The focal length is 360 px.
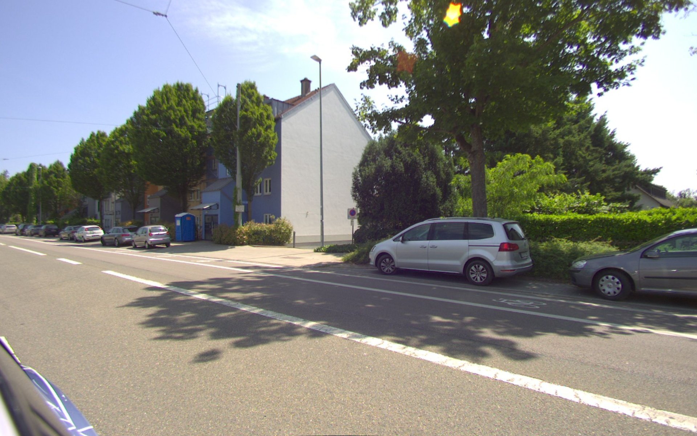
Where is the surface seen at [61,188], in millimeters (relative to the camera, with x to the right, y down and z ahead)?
(-44629, -4386, 57387)

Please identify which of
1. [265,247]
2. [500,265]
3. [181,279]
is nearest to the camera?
[500,265]

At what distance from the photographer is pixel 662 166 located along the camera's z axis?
3802 centimetres

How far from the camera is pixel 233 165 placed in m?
25.0

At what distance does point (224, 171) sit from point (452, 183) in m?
19.4

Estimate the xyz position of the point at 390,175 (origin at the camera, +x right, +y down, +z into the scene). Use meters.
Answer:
(2.31, -1.94, 17.66)

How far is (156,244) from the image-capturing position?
24.0m

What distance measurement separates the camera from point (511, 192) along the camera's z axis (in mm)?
14837

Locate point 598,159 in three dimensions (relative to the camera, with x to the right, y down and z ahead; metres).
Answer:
(24.71, -5.37, 35.04)

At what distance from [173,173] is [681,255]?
32.7 metres

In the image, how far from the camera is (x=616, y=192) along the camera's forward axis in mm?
35531

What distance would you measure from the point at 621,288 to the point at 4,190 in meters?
89.9

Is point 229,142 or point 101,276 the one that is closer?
point 101,276

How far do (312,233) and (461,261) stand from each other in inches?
814

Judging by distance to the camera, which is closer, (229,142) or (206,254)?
(206,254)

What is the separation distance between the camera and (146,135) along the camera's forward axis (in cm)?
2918

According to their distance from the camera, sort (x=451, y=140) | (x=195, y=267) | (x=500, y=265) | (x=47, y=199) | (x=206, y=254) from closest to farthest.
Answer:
(x=500, y=265) < (x=195, y=267) < (x=451, y=140) < (x=206, y=254) < (x=47, y=199)

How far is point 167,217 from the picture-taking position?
3599 cm

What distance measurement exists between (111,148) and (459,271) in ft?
130

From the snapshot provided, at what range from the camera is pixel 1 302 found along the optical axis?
6.74m

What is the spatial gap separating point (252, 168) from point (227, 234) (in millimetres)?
4695

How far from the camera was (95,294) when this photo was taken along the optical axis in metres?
7.53

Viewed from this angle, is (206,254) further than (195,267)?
Yes
